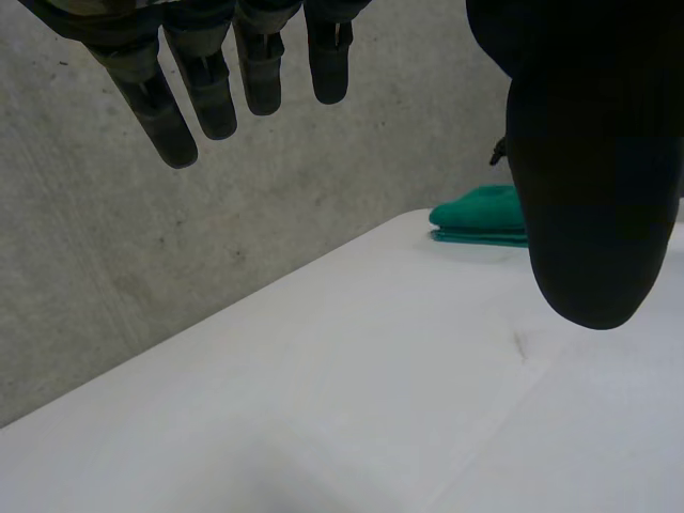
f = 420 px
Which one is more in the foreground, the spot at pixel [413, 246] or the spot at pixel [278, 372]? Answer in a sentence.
Between the spot at pixel [278, 372] and the spot at pixel [413, 246], the nearer to the camera turns out to be the spot at pixel [278, 372].
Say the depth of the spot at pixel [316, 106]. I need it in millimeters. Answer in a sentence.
The distance from the camera to the spot at pixel [316, 106] is 833 mm.
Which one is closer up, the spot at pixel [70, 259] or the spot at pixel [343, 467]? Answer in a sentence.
Comparing the spot at pixel [70, 259] and the spot at pixel [343, 467], the smaller distance from the camera belongs to the spot at pixel [343, 467].
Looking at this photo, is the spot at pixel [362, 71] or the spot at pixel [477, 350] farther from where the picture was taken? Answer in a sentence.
Seen from the camera, of the spot at pixel [362, 71] and the spot at pixel [477, 350] the further one is the spot at pixel [362, 71].
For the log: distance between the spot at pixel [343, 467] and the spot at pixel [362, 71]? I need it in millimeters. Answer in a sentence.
The distance of the spot at pixel [343, 467] from the spot at pixel [362, 71] is about 816 mm.
